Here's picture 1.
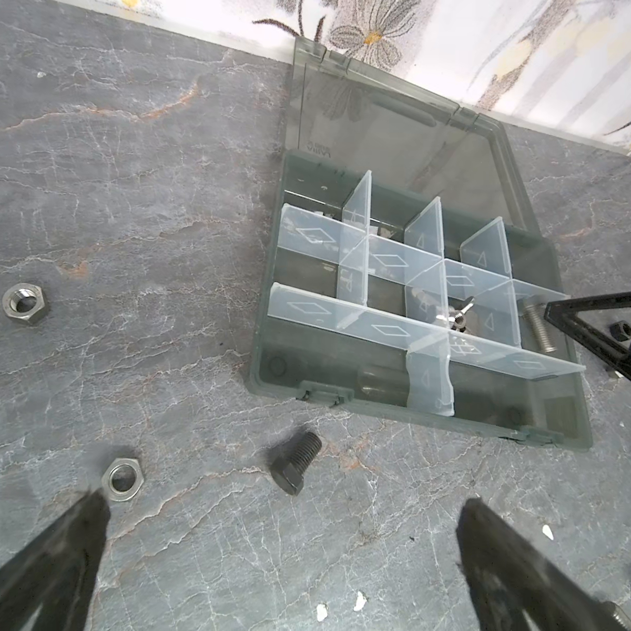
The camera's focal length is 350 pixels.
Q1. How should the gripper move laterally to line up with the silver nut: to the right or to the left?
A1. Left.

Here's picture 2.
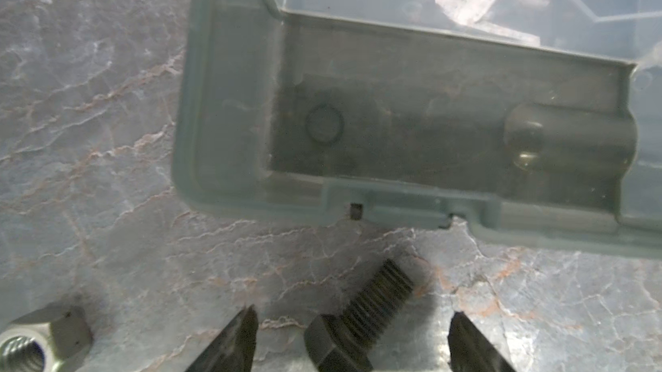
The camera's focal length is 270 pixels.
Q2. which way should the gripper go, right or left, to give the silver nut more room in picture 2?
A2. Right.

